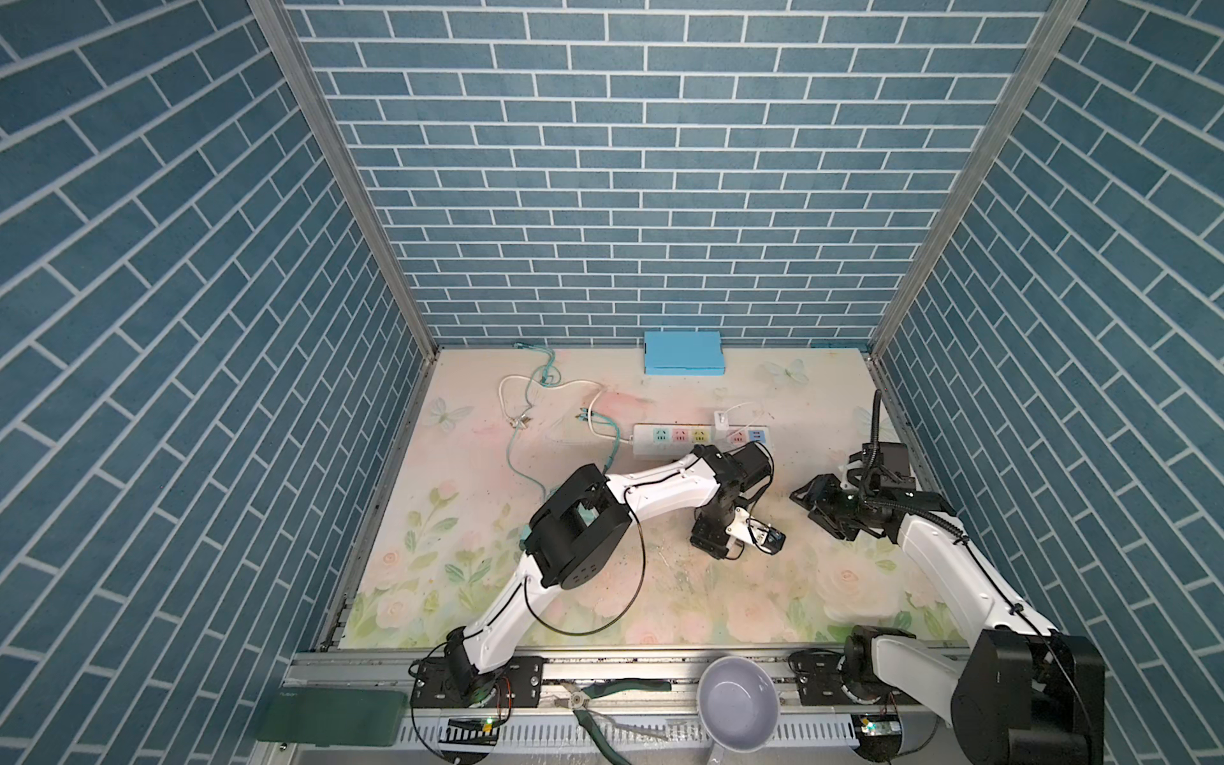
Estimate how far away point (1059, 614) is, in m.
0.744
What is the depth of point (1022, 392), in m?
0.806
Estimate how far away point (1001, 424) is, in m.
0.853
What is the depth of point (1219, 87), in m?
0.544
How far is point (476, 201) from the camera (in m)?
0.963
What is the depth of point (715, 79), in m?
0.795
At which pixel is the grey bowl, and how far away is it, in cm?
(738, 699), 73.1 cm
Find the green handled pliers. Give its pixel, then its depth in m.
(577, 699), 0.725 m
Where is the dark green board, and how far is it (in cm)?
(322, 716), 69.5 cm
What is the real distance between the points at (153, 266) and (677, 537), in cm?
85.5
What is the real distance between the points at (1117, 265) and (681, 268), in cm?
72.1
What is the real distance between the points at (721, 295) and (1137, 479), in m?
0.783
